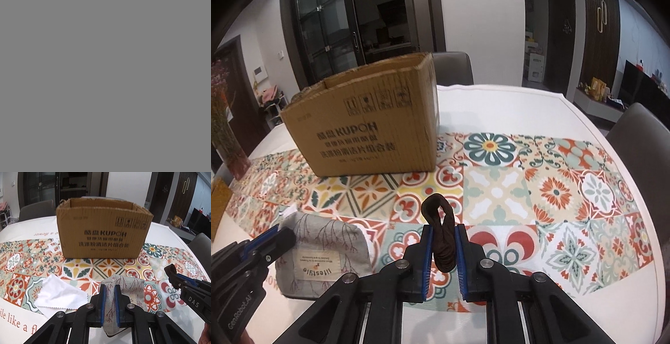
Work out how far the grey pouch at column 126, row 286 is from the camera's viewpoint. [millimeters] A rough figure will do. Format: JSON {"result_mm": 121}
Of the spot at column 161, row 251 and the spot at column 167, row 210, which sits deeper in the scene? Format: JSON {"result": "spot at column 167, row 210"}
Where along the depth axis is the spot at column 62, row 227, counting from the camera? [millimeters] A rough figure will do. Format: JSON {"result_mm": 201}
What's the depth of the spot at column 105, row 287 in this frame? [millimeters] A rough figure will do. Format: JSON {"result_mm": 107}
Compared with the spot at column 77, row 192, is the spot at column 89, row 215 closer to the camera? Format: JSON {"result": true}
